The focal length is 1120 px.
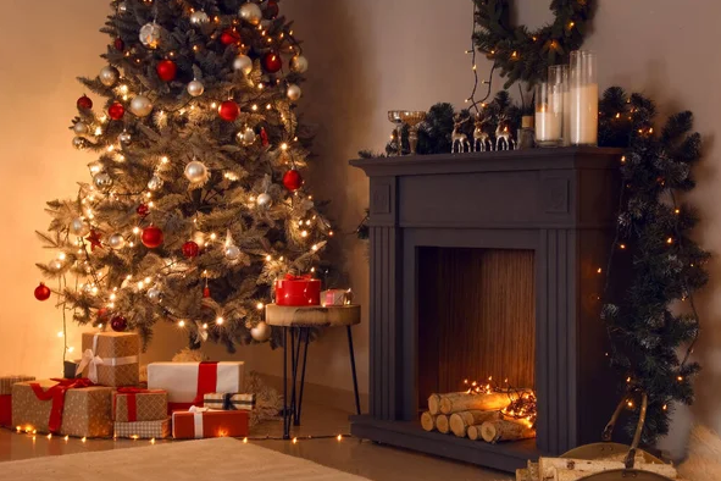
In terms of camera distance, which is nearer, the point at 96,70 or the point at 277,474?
the point at 277,474

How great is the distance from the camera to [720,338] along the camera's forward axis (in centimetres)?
417

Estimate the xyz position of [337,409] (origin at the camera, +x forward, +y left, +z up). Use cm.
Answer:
(585, 12, -89)

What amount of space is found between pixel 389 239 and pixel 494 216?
0.62 metres

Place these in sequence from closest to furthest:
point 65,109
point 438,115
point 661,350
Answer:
1. point 661,350
2. point 438,115
3. point 65,109

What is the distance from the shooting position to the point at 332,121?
6027 mm

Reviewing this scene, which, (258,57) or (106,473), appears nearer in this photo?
(106,473)

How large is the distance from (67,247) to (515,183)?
2458 mm

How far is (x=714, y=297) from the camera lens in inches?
165

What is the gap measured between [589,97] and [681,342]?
98 centimetres

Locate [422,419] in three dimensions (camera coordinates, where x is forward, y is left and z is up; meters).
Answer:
(4.73, -0.26, -0.76)

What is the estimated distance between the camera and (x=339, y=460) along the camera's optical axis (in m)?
4.61

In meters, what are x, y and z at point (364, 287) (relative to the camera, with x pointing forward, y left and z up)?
(5.80, -0.02, -0.24)

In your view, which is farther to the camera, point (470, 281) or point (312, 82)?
point (312, 82)

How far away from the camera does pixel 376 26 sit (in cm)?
576

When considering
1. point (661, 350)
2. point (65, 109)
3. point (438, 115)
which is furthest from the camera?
point (65, 109)

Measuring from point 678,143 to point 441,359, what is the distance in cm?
151

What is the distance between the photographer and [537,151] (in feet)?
13.7

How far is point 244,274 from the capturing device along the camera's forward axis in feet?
18.3

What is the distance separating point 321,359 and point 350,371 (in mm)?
272

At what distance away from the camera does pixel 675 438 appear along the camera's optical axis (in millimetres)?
4319

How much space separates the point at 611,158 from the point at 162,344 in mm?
3208

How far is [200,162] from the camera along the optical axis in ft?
17.3
